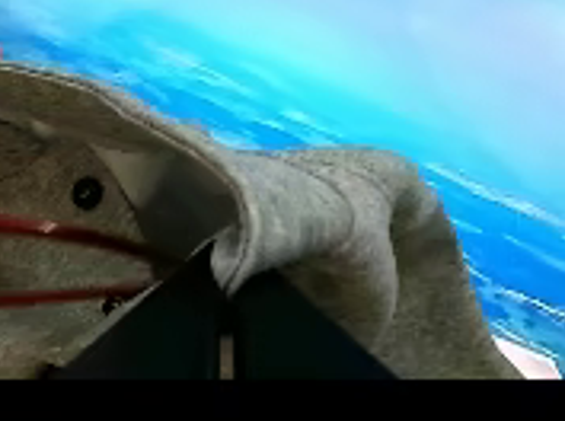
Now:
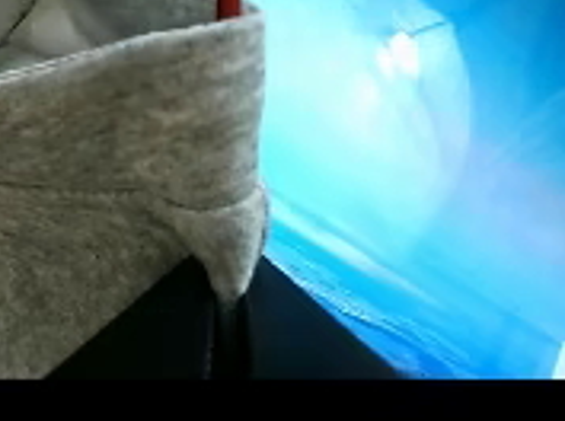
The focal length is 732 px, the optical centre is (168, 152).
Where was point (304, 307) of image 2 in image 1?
on the gripper
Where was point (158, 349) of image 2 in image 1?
on the gripper
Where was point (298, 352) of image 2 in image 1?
on the gripper
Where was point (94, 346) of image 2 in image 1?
on the gripper
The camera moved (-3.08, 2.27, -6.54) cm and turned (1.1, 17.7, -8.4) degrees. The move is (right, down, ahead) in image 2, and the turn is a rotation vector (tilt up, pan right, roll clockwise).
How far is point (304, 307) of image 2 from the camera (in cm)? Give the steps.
In image 1: it moves with the camera, so can't triangulate
Depth by eye ~ 12.7 cm
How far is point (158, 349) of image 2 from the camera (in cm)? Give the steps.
In image 1: it moves with the camera, so can't triangulate
Depth by eye ~ 11.2 cm
